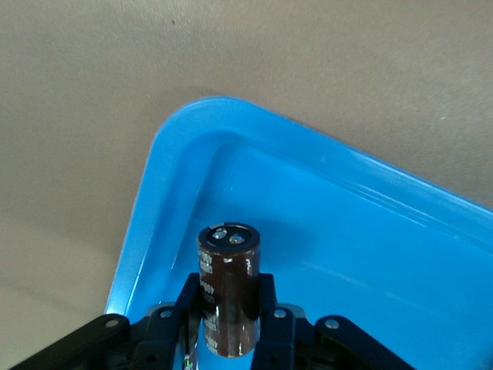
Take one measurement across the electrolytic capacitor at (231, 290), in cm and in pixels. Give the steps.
Actual size ≈ 2.6 cm
Opposite edges: (202, 290), (258, 290)
Size in pixels = 258 − 202 = 56 px
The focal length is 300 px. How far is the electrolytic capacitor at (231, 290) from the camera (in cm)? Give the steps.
Distance from the camera = focal length × actual size / size in pixels = 300 × 2.6 / 56 = 13.9 cm
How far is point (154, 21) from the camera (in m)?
0.15
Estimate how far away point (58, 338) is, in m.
0.24
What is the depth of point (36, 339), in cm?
24.3
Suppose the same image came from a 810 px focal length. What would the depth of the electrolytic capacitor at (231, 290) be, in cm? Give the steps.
Distance from the camera = focal length × actual size / size in pixels = 810 × 2.6 / 56 = 37.6 cm
